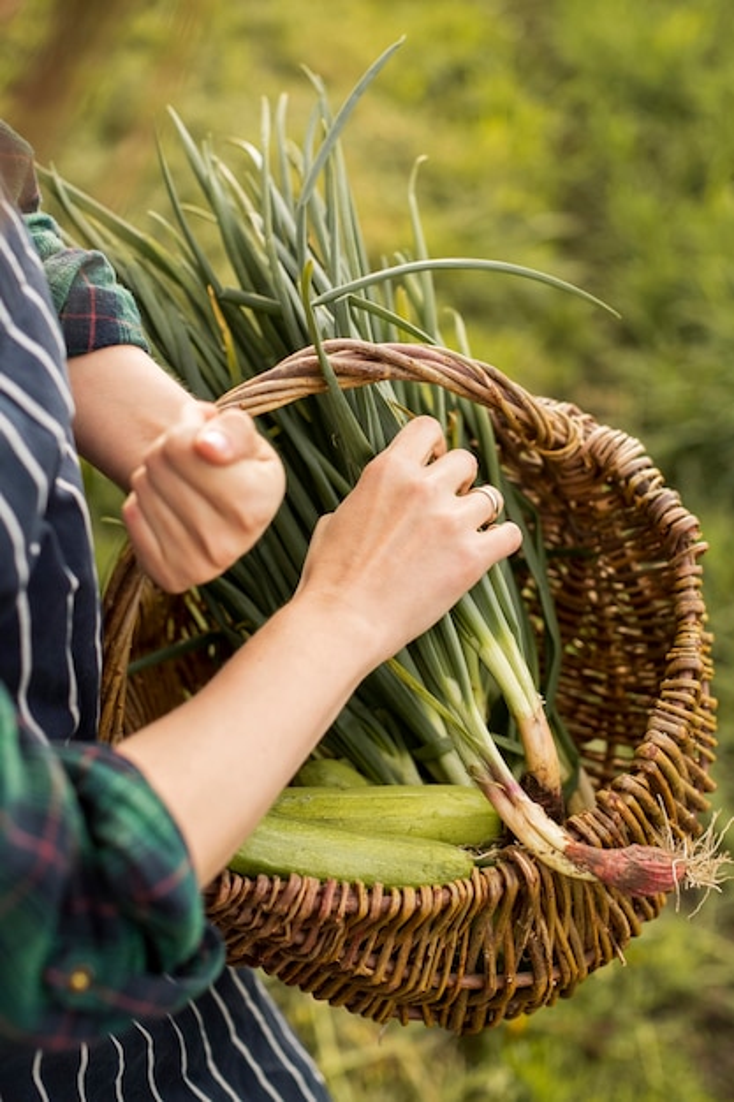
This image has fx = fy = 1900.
Could you estimate how far the basket handle at (409,368) is from the camera (metres)?
The basket handle at (409,368) sits about 1.010 m away.
Pixel (227,692) — depth (metres)?
Looks like 0.882 m.
Tell me if the zucchini at (347,854) is nearer to the camera than 2 m.
Yes
What's the z-distance of pixel (173,796) from the camera (metres)?
That's 0.838 m.
I want to know how far pixel (361,926) is from the camera. (Unit: metres)
0.981 m, roughly.
Judging from the image, how far is the zucchini at (347,854) from the basket handle at (409,368) (metres)?
Approximately 0.261 m.
